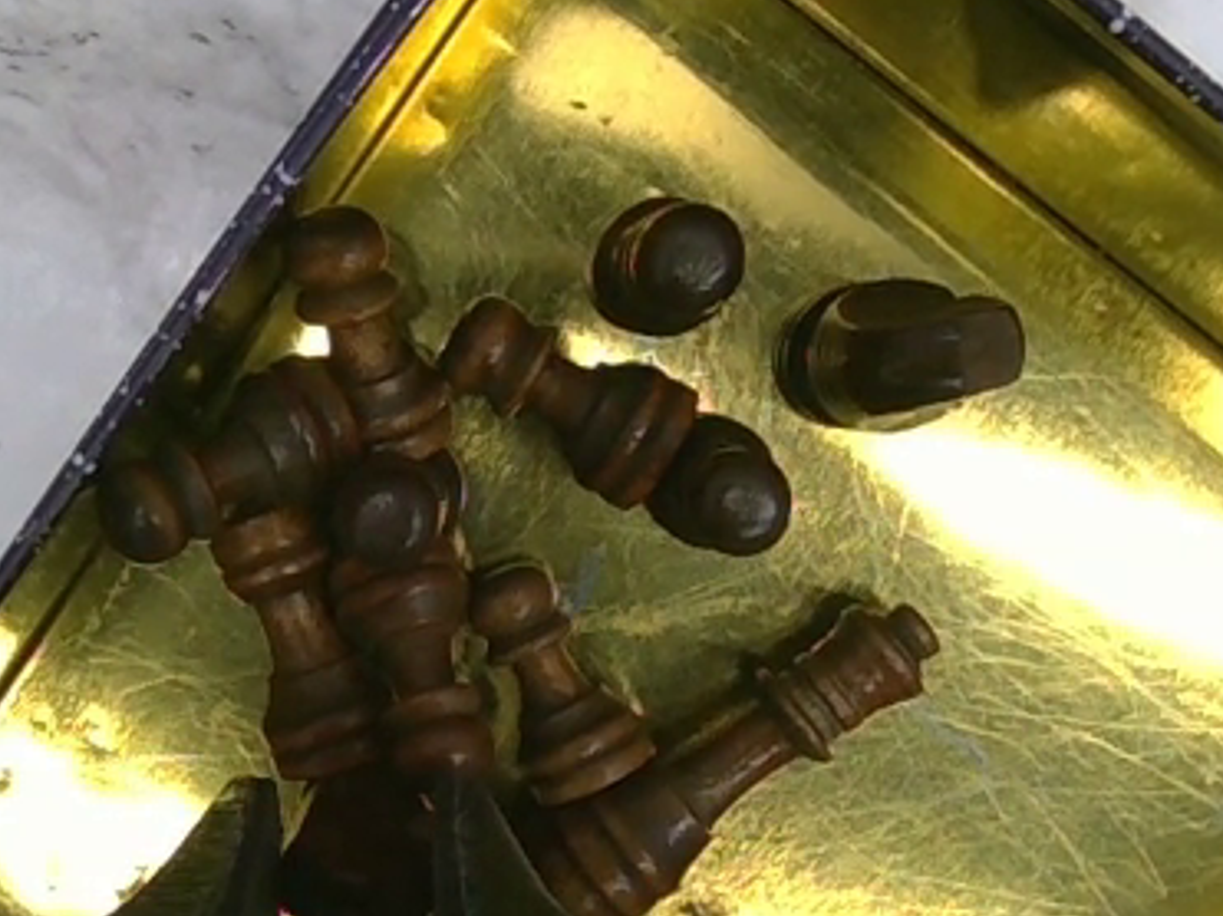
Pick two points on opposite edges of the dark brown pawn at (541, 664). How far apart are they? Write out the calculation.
Real size: about 2.8 cm
Opposite edges: (493, 568), (604, 789)
Size in pixels = sqrt((604 - 493)^2 + (789 - 568)^2) = 247 px
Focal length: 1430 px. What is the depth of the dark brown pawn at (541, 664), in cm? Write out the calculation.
Distance = focal length * real size / size in pixels = 1430 * 2.8 / 247 = 16.2 cm
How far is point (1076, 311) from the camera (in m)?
0.168
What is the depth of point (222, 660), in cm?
18.0
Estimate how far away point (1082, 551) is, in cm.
17.5
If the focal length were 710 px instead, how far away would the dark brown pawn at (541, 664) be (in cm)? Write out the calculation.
Distance = focal length * real size / size in pixels = 710 * 2.8 / 247 = 8.0 cm
